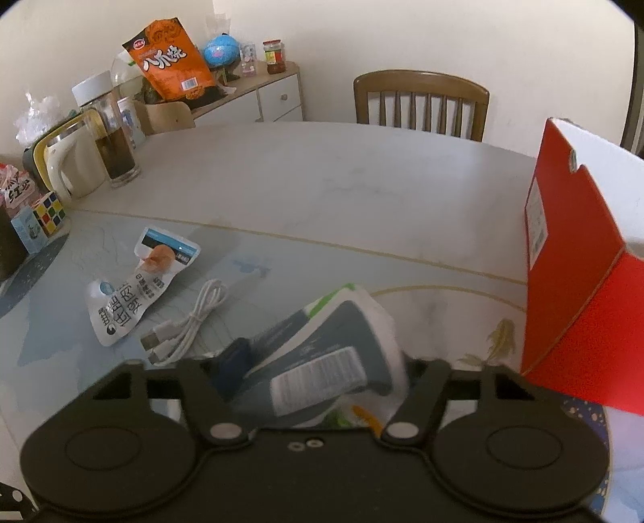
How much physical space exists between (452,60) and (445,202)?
2.631 ft

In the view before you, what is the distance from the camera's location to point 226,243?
250mm

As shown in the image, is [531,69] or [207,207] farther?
[531,69]

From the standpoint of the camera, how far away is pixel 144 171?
404mm

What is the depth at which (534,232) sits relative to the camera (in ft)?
0.644

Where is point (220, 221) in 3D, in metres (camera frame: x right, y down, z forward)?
(-0.095, -0.052, 0.276)

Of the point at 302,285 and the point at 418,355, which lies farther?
the point at 302,285

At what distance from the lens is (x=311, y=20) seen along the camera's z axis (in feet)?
2.434

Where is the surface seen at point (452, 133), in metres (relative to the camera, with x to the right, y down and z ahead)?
(0.449, -0.476, 0.857)

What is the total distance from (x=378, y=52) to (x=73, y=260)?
997 mm

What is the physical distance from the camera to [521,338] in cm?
15.9

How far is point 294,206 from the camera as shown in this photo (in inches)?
11.03

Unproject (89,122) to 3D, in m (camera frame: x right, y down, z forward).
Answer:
(-0.349, -0.232, 0.309)

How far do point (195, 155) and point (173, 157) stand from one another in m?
0.053

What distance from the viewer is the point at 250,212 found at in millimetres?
280

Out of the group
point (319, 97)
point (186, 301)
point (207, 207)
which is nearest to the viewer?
point (186, 301)

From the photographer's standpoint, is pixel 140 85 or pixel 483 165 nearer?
pixel 483 165

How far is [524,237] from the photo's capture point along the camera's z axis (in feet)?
0.740

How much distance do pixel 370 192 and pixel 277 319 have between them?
0.551 feet

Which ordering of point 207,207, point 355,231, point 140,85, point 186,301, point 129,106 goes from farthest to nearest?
point 140,85 → point 129,106 → point 207,207 → point 355,231 → point 186,301

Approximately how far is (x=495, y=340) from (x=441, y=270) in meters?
0.067

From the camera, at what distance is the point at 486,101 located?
0.700 metres

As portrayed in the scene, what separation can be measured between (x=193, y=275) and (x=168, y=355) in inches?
3.03
